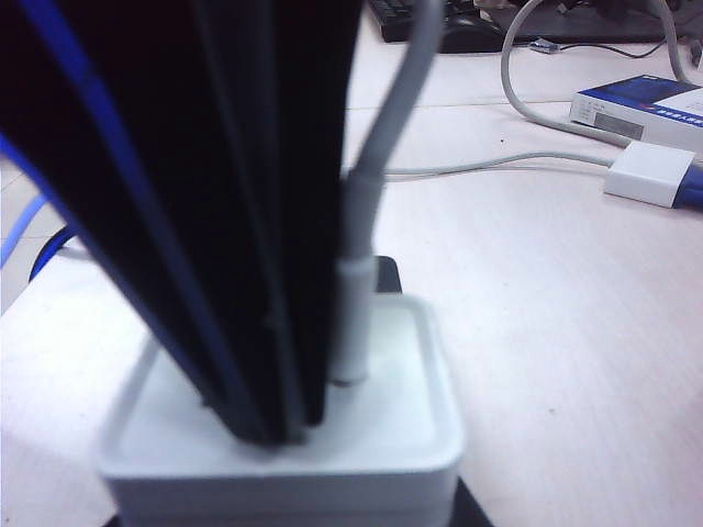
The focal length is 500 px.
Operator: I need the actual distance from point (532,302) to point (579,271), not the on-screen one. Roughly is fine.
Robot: About 37mm.
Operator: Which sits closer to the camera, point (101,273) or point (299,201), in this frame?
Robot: Closer: point (299,201)
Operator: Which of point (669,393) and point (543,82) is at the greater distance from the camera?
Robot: Looks like point (543,82).
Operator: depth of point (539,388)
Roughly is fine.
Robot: That's 192mm.
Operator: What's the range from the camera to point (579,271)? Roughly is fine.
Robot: About 250mm.
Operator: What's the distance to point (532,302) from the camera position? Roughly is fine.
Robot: It's about 233mm away.
